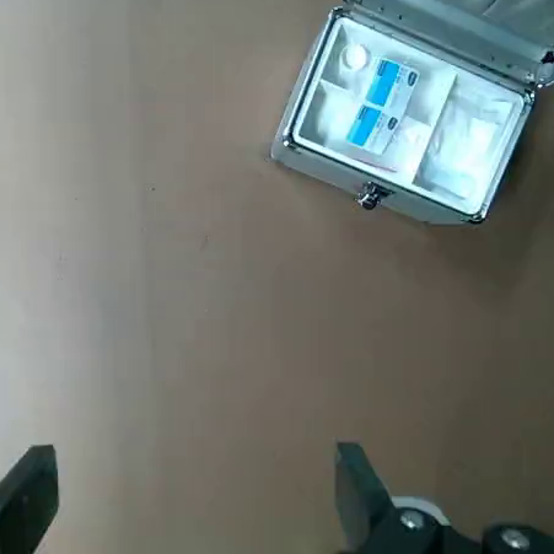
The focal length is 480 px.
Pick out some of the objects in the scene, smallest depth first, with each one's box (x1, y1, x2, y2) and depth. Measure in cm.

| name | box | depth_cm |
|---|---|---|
| blue and white packet | [346, 58, 419, 155] | 52.4 |
| white round object | [341, 44, 370, 71] | 53.7 |
| white bottle | [339, 43, 370, 97] | 53.7 |
| clear plastic bag | [421, 88, 512, 199] | 55.9 |

